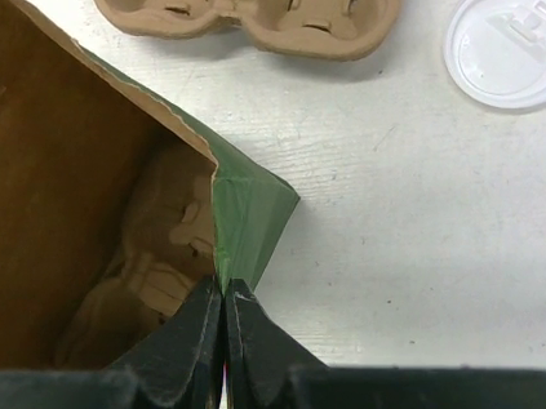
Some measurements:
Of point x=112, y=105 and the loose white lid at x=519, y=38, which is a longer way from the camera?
loose white lid at x=519, y=38
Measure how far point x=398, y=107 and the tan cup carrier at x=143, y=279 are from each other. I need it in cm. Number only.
22.1
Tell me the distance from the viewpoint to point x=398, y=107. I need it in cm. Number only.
38.1
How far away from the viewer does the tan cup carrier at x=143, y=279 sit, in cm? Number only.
34.6
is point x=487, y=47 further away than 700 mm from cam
No.
